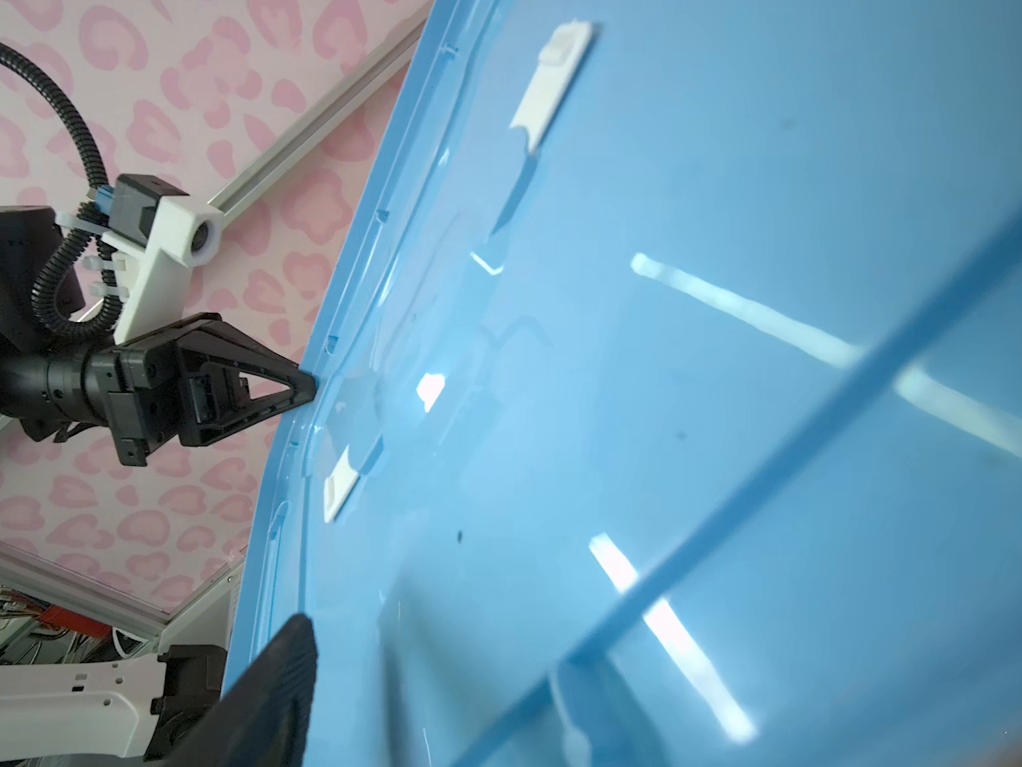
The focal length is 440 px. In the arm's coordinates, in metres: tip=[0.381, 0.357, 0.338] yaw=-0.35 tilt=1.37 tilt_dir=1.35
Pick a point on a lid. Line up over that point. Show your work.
Lid: at (668, 516)
Going straight down, the gripper lands at: (442, 636)
Error right in the image ≈ 0.053 m
Error up in the image ≈ -0.007 m (measured parallel to the ground, though from here the point appears above the landing spot)
Image right, in the arm's axes = (cos(yaw), sin(yaw)) = (cos(-0.35), sin(-0.35)) = (0.939, -0.343)
Image up, in the arm's axes = (-sin(yaw), cos(yaw)) = (0.343, 0.939)
Move = error right · image right + error up · image up = 0.053 · (0.939, -0.343) + (-0.007) · (0.343, 0.939) = (0.047, -0.025) m
New position = tip + move = (0.381, 0.357) + (0.047, -0.025) = (0.428, 0.332) m
Distance to move = √(0.047² + (-0.025)²) = 0.053 m
Already lined up (within 0.02 m)? 0.053 ≥ 0.02, so no
